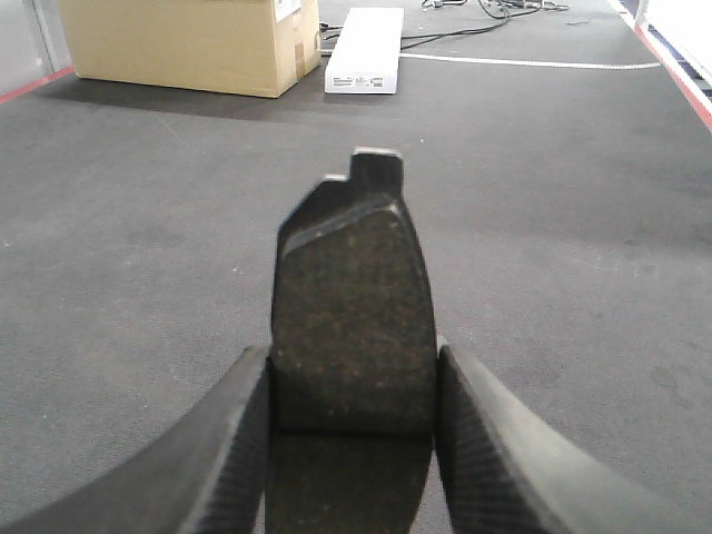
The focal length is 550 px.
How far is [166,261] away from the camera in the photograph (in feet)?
1.997

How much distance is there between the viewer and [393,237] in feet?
0.381

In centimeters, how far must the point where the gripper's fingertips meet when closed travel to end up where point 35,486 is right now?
37.4

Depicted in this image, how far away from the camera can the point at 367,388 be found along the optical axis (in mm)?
119

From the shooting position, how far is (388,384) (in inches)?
4.69

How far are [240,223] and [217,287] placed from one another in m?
0.128

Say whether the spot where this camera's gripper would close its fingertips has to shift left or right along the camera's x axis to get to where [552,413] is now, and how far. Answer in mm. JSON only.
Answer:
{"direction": "right", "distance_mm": 156}

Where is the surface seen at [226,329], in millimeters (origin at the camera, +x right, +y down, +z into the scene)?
(-120, 75, 517)

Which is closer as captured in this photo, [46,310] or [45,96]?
[46,310]

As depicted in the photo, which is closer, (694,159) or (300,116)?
(694,159)

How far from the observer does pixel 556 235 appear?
0.649m

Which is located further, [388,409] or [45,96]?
[45,96]

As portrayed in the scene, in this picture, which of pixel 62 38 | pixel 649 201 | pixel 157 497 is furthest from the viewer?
pixel 62 38

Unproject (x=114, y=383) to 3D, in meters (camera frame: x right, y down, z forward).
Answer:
(-0.201, 0.112, 0.464)

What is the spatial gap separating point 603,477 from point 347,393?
2.30 inches

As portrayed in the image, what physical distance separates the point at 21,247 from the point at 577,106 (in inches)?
35.97

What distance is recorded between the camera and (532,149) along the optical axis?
0.852m

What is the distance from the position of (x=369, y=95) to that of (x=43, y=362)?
76.9 centimetres

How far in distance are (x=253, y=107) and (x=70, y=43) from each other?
0.421 meters

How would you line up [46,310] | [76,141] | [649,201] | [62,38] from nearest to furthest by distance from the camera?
[46,310] < [649,201] < [76,141] < [62,38]

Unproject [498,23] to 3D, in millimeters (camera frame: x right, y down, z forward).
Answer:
(408, -637, 1549)

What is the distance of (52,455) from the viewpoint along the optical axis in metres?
0.408

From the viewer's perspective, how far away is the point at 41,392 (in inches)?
18.00

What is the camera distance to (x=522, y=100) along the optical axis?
103.5 cm

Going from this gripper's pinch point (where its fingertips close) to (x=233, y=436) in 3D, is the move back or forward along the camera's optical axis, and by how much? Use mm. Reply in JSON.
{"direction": "back", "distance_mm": 39}

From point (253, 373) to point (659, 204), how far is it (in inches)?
28.92

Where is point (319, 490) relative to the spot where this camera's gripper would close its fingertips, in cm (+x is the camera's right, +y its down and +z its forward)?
(-0.8, 2.4, 0.4)
